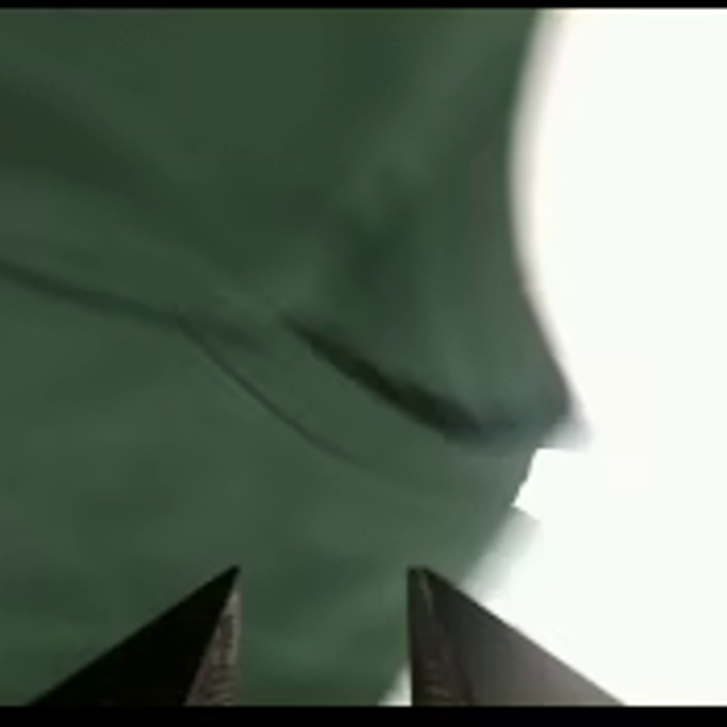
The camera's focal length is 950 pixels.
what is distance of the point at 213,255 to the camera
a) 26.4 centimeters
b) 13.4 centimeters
a
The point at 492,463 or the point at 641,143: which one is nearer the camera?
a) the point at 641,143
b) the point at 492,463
a
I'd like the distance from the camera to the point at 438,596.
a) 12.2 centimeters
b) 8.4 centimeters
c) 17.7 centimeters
c
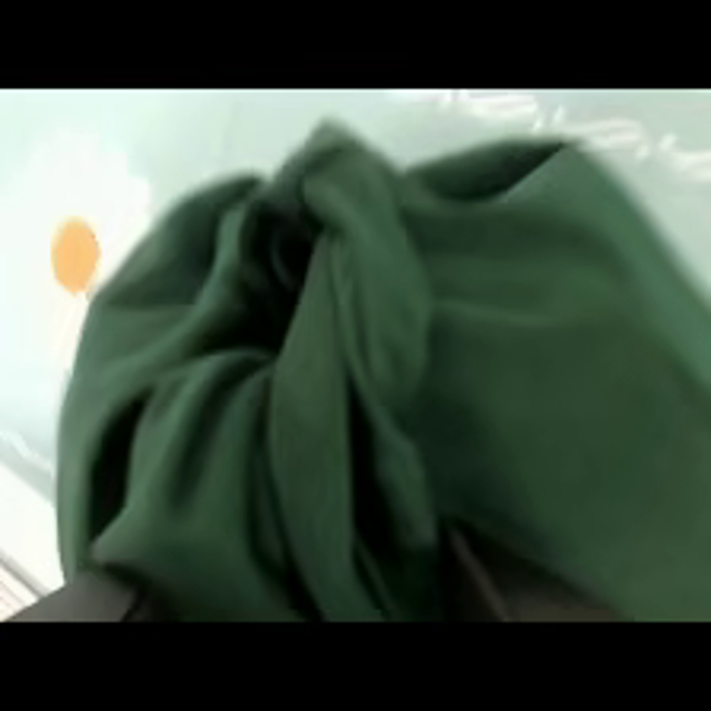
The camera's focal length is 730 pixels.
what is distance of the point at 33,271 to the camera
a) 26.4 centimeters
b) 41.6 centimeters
b
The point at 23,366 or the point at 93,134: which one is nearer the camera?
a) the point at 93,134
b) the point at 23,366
a
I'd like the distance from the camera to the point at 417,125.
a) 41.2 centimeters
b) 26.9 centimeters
b
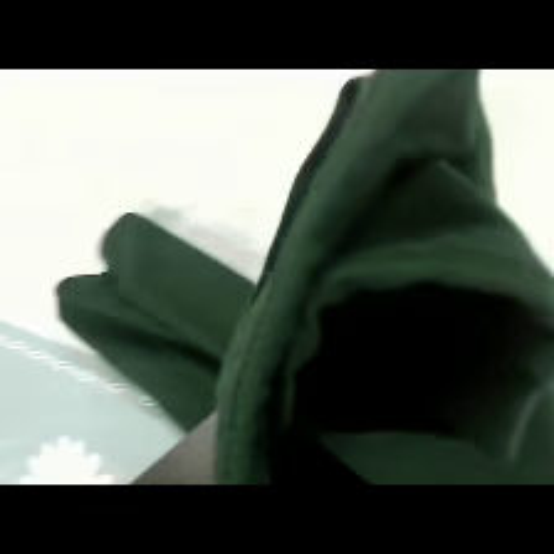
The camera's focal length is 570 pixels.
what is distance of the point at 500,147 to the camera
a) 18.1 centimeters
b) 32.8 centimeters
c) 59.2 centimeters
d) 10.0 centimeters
b
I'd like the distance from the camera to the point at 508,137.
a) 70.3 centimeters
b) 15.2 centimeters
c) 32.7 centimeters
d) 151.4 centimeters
c
